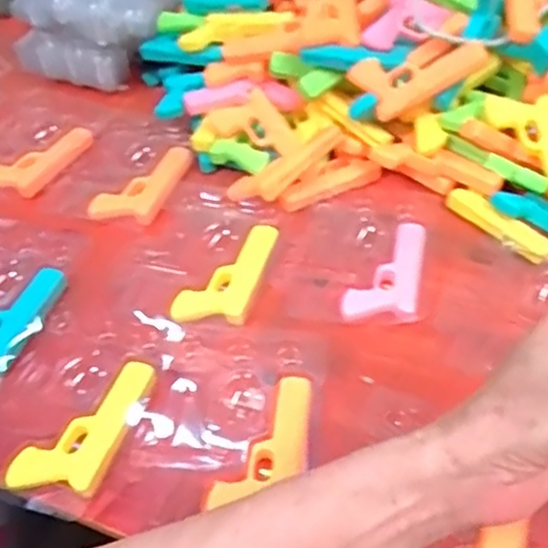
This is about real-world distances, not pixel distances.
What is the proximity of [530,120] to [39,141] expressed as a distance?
1.664 ft

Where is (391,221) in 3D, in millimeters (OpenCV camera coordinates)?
(111, -49, 607)

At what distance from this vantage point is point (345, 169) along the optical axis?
0.665 m

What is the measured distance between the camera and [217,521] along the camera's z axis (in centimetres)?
28.0

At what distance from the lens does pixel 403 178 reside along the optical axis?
66.1cm

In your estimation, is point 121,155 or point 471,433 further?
point 121,155

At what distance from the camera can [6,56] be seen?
923 millimetres

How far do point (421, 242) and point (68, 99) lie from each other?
19.02 inches

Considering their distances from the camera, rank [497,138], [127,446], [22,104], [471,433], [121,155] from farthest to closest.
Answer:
[22,104] → [121,155] → [497,138] → [127,446] → [471,433]

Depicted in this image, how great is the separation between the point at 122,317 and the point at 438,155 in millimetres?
339

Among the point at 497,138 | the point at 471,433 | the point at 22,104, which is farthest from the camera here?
the point at 22,104

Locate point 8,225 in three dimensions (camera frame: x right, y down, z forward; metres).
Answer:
(-0.258, -0.047, 0.628)

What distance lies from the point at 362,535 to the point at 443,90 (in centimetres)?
46.4

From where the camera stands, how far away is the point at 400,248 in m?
0.576

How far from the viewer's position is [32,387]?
1.644 ft

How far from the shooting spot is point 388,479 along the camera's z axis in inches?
10.67

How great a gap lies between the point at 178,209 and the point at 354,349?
0.251 meters

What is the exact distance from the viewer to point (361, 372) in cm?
49.5

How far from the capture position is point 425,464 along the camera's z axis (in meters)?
0.269

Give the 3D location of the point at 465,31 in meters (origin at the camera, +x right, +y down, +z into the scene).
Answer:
(0.180, -0.228, 0.617)

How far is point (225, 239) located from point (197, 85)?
0.208 meters

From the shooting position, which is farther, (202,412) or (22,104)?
(22,104)
